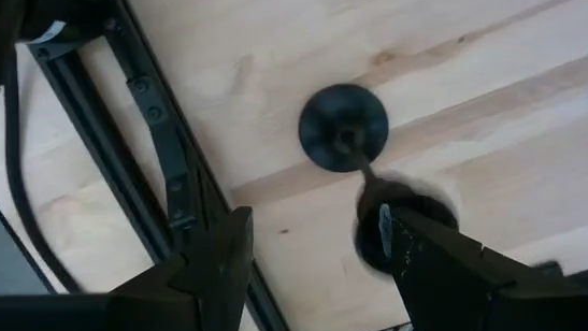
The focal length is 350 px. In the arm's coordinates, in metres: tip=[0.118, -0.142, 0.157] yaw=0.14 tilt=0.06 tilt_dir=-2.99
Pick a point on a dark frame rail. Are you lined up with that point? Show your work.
Dark frame rail: pixel (156, 143)
Spot straight below the gripper: (308, 105)
Offset right in the image: about -0.117 m
Offset up in the image: about -0.026 m
Image right, in the arm's axes = (cos(yaw), sin(yaw)) = (cos(0.14), sin(0.14)) = (0.990, 0.140)
Image up, in the arm's axes = (-sin(yaw), cos(yaw)) = (-0.140, 0.990)
Move = offset right * image right + offset up * image up = -0.117 * (0.990, 0.140) + (-0.026) * (-0.140, 0.990) = (-0.112, -0.042) m
Goal = tip + move = (0.118, -0.142) + (-0.112, -0.042) = (0.006, -0.184) m
Distance to move = sqrt((-0.112)^2 + (-0.042)^2) = 0.120 m
Lined up (within 0.02 m)? 0.120 >= 0.02, so no
